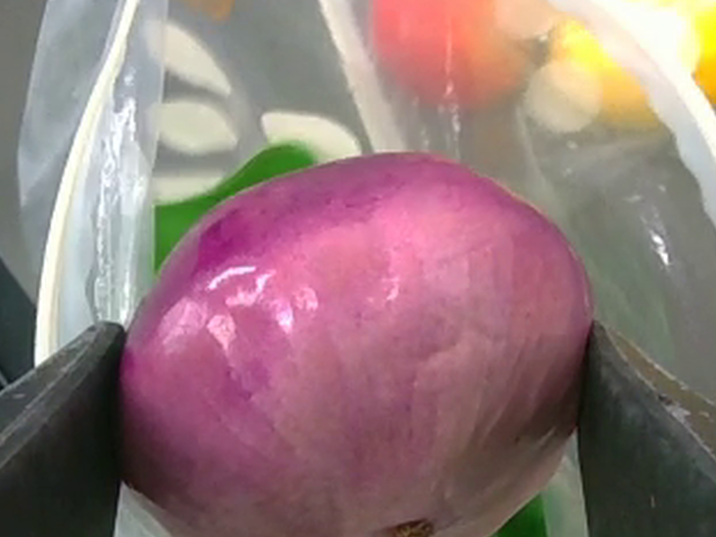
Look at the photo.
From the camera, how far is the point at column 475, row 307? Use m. about 0.118 m
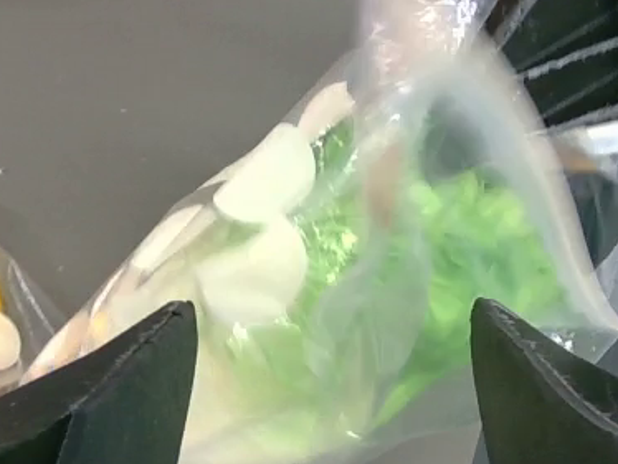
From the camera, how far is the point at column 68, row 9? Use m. about 0.406 m
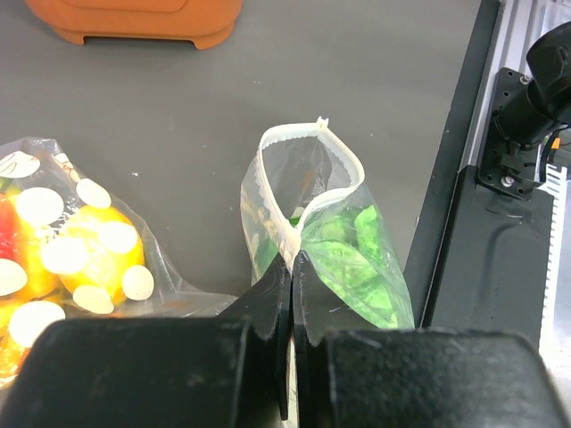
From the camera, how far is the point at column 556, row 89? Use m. about 0.337 m
